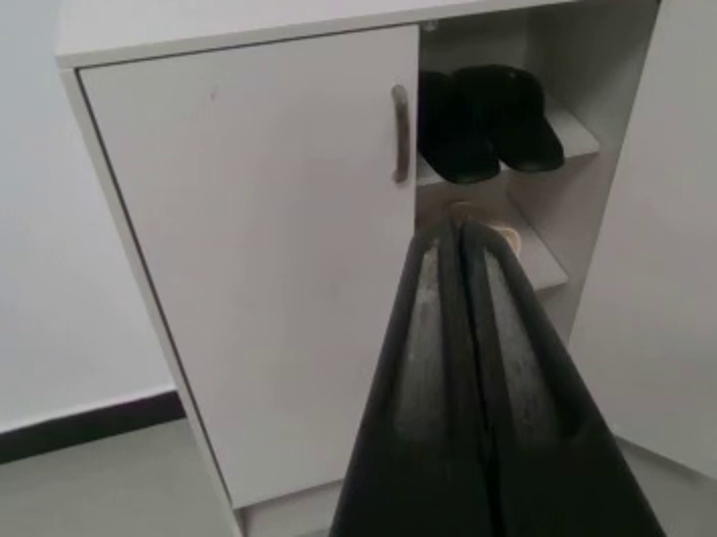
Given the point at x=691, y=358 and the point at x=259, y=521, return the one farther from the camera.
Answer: The point at x=259, y=521.
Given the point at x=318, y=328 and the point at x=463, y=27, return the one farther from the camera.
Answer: The point at x=463, y=27.
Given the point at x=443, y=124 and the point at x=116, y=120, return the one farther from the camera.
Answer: The point at x=443, y=124.
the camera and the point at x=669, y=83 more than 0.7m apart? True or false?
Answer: False.
